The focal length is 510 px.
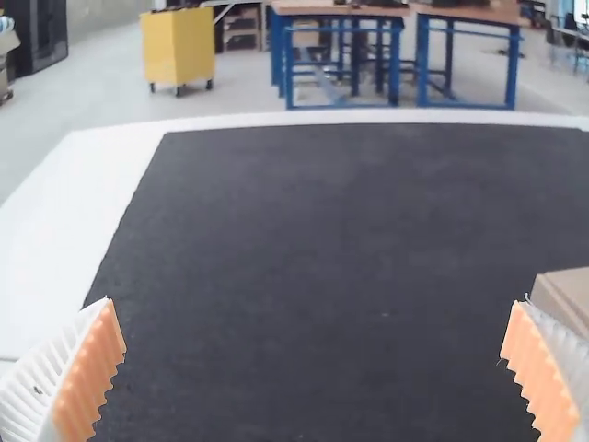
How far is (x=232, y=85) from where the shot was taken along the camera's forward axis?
15.712 ft

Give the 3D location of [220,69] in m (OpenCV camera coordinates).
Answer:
(-1.143, -1.892, 5.638)

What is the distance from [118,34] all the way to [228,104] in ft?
16.509

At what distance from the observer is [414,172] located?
0.752m

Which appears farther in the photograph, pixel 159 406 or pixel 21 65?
pixel 21 65

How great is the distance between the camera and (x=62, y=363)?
9.6 centimetres

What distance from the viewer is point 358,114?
104.7cm

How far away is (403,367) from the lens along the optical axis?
385 mm

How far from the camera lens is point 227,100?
423.6 cm

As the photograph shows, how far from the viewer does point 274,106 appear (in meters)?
4.039

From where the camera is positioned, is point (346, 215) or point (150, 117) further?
point (150, 117)

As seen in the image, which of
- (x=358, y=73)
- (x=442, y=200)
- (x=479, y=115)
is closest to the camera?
(x=442, y=200)

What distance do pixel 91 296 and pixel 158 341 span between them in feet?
0.362

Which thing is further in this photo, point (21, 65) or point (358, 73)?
point (21, 65)

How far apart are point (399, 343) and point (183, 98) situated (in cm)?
435.0

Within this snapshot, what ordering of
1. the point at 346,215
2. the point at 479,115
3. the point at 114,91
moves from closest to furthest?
the point at 346,215 → the point at 479,115 → the point at 114,91

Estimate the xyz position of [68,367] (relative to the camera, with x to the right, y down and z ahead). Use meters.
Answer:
(-0.054, 0.030, 0.094)

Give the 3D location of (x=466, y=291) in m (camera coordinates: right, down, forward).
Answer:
(0.146, 0.060, 0.478)

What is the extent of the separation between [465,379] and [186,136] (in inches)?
28.47

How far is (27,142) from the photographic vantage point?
11.507 feet

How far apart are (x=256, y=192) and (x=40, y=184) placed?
0.393 meters

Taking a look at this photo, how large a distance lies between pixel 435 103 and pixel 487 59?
142.41 inches

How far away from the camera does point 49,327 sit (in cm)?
41.7
